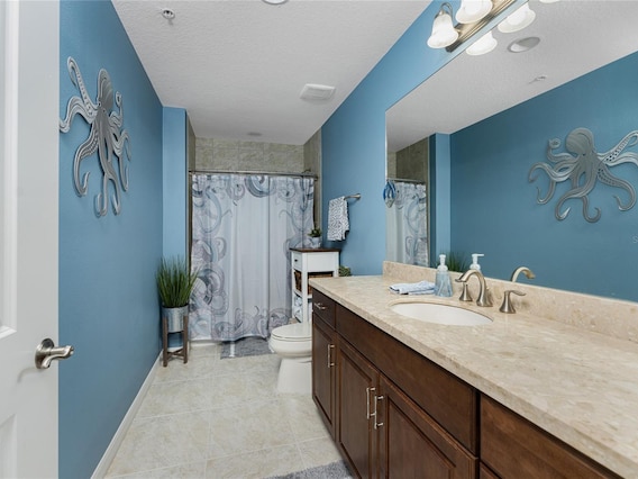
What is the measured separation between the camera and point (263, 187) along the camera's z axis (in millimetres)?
3351

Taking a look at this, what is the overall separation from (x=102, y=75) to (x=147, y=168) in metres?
0.94

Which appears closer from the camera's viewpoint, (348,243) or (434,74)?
(434,74)

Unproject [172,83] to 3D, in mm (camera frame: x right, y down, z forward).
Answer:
(-1183, -1252, 2412)

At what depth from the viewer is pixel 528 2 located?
1.13 m

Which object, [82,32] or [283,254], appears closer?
[82,32]

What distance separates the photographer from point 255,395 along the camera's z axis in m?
2.16

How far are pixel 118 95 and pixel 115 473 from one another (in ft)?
6.38

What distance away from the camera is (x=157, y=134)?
8.72 feet

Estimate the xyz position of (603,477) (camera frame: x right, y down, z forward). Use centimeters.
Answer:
(40, 34, 43)

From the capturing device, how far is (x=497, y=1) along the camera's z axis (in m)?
1.24

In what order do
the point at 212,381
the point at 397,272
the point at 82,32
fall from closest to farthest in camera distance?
the point at 82,32 → the point at 397,272 → the point at 212,381

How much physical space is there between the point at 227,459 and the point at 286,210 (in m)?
2.39

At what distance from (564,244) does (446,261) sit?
570 mm

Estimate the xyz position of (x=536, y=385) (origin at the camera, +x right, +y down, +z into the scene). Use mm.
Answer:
(419, 281, 593)

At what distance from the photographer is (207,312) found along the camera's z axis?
313 centimetres

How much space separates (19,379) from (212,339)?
8.95 ft

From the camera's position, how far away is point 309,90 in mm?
2491

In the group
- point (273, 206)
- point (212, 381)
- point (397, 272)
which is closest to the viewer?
point (397, 272)

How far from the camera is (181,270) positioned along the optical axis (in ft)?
9.14

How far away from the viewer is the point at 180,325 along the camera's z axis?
2665mm

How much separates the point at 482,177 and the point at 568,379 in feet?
3.15

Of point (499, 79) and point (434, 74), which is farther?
point (434, 74)
